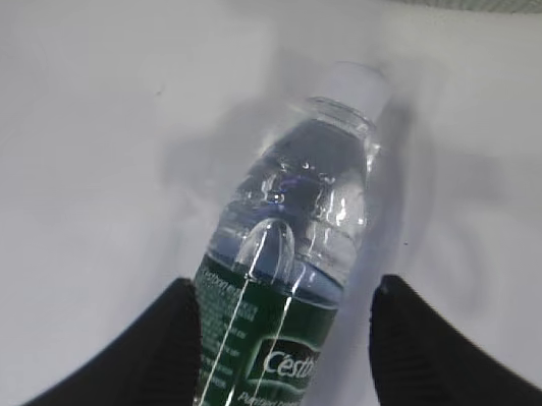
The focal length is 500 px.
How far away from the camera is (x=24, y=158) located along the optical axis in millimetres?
280

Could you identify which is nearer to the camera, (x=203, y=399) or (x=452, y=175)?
(x=203, y=399)

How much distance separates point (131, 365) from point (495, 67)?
8.54 inches

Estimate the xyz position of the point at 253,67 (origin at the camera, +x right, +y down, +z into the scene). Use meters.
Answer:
(-0.009, -0.070, 0.257)

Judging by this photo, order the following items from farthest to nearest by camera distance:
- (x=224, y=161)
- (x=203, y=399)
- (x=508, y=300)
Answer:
(x=224, y=161) > (x=508, y=300) > (x=203, y=399)

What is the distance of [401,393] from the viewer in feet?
0.31

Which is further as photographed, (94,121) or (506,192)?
(94,121)

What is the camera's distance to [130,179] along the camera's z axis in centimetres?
26.5

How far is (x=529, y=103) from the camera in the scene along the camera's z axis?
22.7 cm

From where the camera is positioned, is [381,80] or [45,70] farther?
[45,70]

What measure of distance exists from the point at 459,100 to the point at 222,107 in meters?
0.12

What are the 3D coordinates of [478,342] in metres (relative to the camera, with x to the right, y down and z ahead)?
(0.091, 0.061, 0.221)

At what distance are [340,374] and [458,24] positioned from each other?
17.5 centimetres

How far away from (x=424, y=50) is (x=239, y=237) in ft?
0.43

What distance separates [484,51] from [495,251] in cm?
9.5

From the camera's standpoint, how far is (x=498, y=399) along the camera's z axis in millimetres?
70

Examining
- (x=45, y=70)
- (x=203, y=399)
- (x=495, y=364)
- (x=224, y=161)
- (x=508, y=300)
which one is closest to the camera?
(x=495, y=364)

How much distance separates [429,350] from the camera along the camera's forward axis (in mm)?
84

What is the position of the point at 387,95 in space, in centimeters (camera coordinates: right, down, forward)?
(5.6, -5.2, 23.7)

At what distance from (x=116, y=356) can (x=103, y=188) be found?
19.7cm

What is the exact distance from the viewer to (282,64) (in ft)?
0.83

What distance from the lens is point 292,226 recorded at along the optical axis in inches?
7.49

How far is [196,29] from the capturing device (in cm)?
26.6
